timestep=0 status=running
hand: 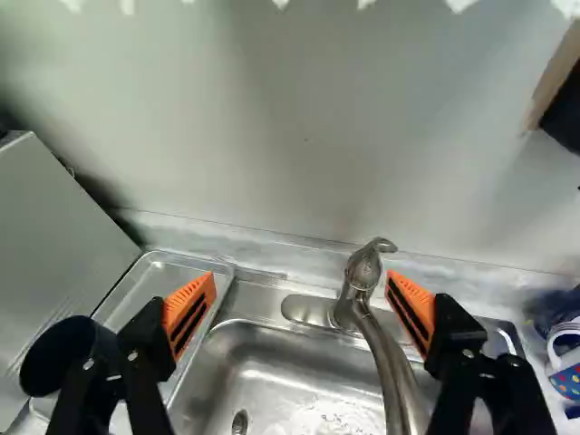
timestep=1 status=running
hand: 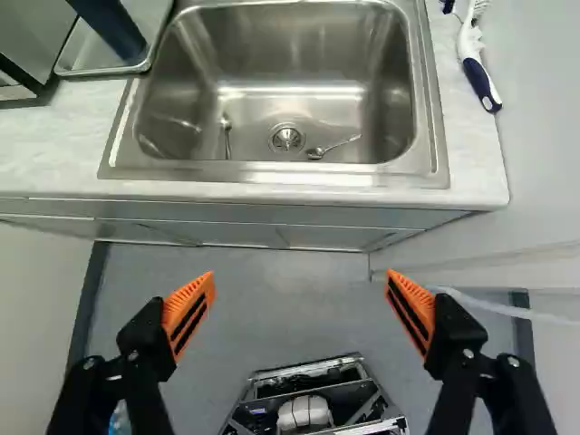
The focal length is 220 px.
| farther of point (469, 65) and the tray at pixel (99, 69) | The tray at pixel (99, 69). |
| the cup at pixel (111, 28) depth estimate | 404 mm. |
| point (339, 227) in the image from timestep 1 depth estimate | 574 mm. |
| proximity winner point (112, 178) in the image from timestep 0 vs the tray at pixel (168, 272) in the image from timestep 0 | Point (112, 178) in the image from timestep 0. |
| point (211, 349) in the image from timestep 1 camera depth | 1124 mm. |
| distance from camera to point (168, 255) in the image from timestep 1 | 1240 mm. |
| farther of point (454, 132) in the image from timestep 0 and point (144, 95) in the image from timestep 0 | Point (144, 95) in the image from timestep 0. |
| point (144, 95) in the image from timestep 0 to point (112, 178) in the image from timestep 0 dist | 231 mm. |
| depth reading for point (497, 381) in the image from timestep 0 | 99 mm. |
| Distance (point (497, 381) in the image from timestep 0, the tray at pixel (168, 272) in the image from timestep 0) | 566 mm. |
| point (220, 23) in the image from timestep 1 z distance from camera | 527 mm. |
